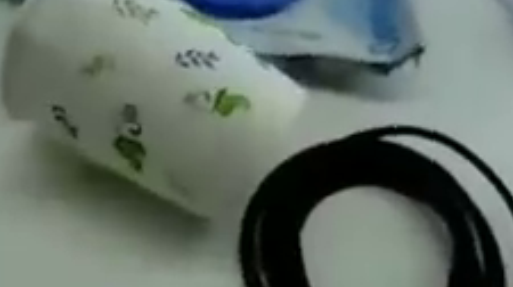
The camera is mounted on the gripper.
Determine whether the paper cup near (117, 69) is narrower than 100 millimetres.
Yes
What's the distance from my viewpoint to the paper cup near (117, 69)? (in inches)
4.9 inches
